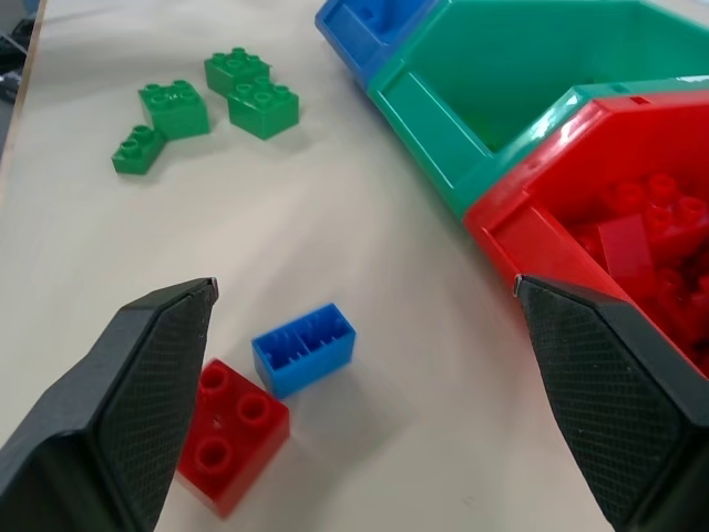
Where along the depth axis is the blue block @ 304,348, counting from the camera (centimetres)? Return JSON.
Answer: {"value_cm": 14.6}
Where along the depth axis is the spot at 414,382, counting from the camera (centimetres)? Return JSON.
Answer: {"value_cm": 15.9}
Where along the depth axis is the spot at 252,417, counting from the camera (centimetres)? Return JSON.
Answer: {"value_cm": 13.0}
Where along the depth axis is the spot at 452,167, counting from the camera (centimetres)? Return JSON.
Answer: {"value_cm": 19.9}
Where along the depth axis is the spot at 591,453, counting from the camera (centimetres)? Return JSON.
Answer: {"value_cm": 7.4}
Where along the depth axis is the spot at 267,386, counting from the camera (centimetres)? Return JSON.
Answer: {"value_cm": 15.2}
